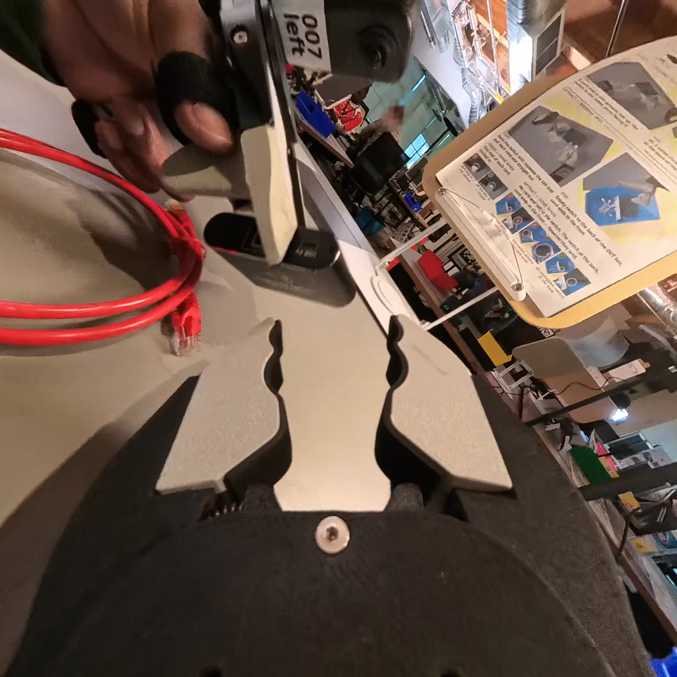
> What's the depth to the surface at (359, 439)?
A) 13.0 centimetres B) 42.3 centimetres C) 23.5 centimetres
C) 23.5 centimetres
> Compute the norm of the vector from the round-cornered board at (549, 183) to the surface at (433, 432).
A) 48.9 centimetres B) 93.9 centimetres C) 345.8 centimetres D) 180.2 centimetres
A) 48.9 centimetres
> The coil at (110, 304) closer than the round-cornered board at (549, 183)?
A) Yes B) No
A) Yes
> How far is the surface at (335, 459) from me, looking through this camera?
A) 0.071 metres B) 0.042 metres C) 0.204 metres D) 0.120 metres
C) 0.204 metres
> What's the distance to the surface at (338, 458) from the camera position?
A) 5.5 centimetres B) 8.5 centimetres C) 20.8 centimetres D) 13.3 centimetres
C) 20.8 centimetres
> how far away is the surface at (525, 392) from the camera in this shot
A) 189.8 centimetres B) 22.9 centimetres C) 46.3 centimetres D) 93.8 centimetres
A) 189.8 centimetres
